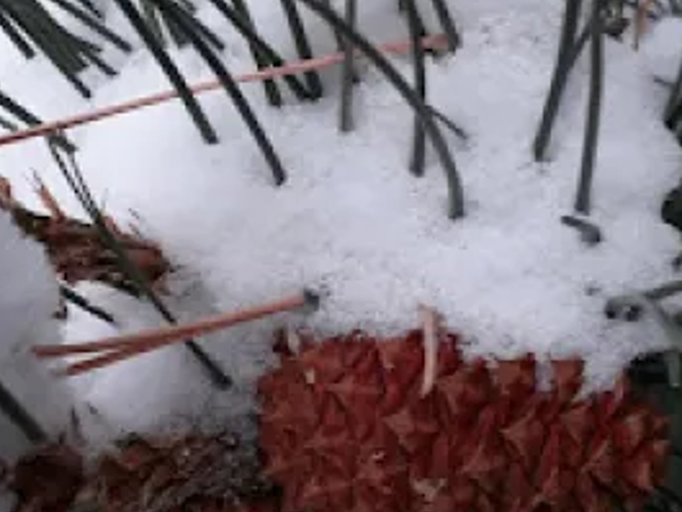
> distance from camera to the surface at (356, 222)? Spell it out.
Three hundred forty-six millimetres
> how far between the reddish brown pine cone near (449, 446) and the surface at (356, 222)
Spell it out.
Thirty-eight millimetres
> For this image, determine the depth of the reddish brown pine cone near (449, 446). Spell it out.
Three hundred twenty-nine millimetres
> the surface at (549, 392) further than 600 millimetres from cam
No
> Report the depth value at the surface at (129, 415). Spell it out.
Three hundred forty-four millimetres
